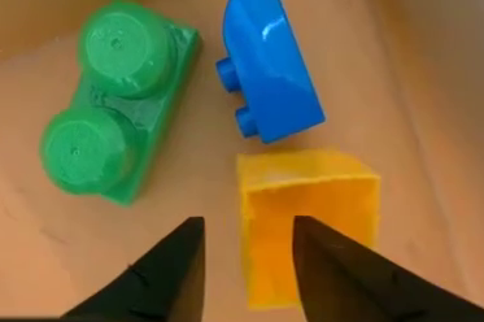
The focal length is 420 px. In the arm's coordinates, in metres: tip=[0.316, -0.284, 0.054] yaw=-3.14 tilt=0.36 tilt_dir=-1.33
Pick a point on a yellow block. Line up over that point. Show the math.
Yellow block: at (310, 205)
Where the gripper would land: (247, 229)
Offset right in the picture ≈ 0.017 m
Offset up in the picture ≈ 0.006 m
Picture right, in the arm's axes = (cos(yaw), sin(yaw)) = (cos(-3.14), sin(-3.14)) = (-1.000, -0.002)
Picture up, in the arm's axes = (-sin(yaw), cos(yaw)) = (0.002, -1.000)
Move = offset right * picture right + offset up * picture up = 0.017 * (-1.000, -0.002) + 0.006 * (0.002, -1.000) = (-0.017, -0.006) m
Goal = tip + move = (0.316, -0.284) + (-0.017, -0.006) = (0.299, -0.290) m
Distance to move = sqrt((-0.017)^2 + (-0.006)^2) = 0.018 m
Lined up before moving (within 0.02 m)? 0.018 < 0.02, so yes
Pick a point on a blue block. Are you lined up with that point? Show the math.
Blue block: at (269, 55)
Where the gripper would land: (247, 229)
Offset right in the picture ≈ 0.006 m
Offset up in the picture ≈ 0.049 m
Picture right, in the arm's axes = (cos(yaw), sin(yaw)) = (cos(-3.14), sin(-3.14)) = (-1.000, -0.002)
Picture up, in the arm's axes = (-sin(yaw), cos(yaw)) = (0.002, -1.000)
Move = offset right * picture right + offset up * picture up = 0.006 * (-1.000, -0.002) + 0.049 * (0.002, -1.000) = (-0.006, -0.049) m
Goal = tip + move = (0.316, -0.284) + (-0.006, -0.049) = (0.310, -0.333) m
Distance to move = sqrt((-0.006)^2 + (-0.049)^2) = 0.049 m
Lined up (within 0.02 m)? 0.049 >= 0.02, so no
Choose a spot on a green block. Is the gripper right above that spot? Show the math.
Green block: at (118, 100)
Where the gripper would land: (247, 229)
Offset right in the picture ≈ -0.042 m
Offset up in the picture ≈ 0.038 m
Picture right, in the arm's axes = (cos(yaw), sin(yaw)) = (cos(-3.14), sin(-3.14)) = (-1.000, -0.002)
Picture up, in the arm's axes = (-sin(yaw), cos(yaw)) = (0.002, -1.000)
Move = offset right * picture right + offset up * picture up = -0.042 * (-1.000, -0.002) + 0.038 * (0.002, -1.000) = (0.042, -0.038) m
Goal = tip + move = (0.316, -0.284) + (0.042, -0.038) = (0.358, -0.322) m
Distance to move = sqrt(0.042^2 + (-0.038)^2) = 0.057 m
Lined up (within 0.02 m)? 0.057 >= 0.02, so no
